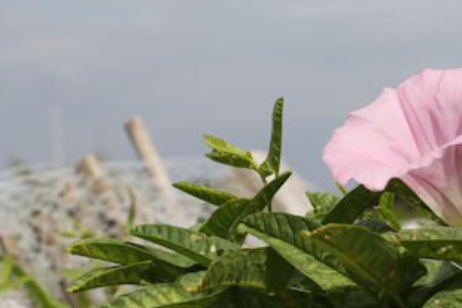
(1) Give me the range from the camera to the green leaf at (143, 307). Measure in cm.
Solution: 41.0 centimetres.
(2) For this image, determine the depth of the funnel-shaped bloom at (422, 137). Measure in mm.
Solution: 398 millimetres.
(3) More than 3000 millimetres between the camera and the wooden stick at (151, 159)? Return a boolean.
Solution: False
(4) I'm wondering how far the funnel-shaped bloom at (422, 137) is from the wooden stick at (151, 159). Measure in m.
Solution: 0.757 metres.
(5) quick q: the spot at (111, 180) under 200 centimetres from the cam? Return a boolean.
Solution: True
